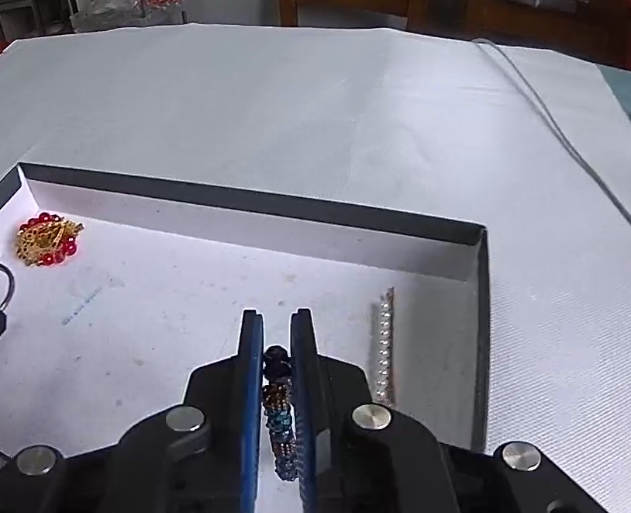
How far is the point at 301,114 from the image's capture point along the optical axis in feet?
1.235

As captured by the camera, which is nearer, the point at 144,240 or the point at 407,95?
the point at 144,240

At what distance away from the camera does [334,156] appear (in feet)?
1.104

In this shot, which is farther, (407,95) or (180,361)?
(407,95)

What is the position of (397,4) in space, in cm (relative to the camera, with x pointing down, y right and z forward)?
(-59.3, 20.7, 101.1)

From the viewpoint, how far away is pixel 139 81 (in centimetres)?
43.2

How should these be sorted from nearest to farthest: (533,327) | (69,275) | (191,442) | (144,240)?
(191,442)
(533,327)
(69,275)
(144,240)

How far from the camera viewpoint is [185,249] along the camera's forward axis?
272mm

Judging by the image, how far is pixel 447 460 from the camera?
73 mm

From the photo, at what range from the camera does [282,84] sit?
1.352 ft

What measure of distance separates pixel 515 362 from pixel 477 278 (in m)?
0.048

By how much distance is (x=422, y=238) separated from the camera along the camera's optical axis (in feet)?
0.789

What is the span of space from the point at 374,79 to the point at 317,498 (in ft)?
1.337

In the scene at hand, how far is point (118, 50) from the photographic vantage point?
0.497 metres

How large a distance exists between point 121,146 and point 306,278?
20.4 centimetres

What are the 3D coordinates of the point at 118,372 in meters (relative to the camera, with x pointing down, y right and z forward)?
(0.058, -0.095, 0.215)

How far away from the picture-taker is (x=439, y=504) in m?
0.057

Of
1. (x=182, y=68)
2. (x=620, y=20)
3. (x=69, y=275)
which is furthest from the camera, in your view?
(x=620, y=20)

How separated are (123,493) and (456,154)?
1.074 feet

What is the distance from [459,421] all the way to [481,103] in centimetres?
29.4

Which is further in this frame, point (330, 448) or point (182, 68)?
point (182, 68)

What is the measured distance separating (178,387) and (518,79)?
410 millimetres

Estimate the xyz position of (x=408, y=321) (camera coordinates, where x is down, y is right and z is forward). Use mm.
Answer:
(33, 47, 237)
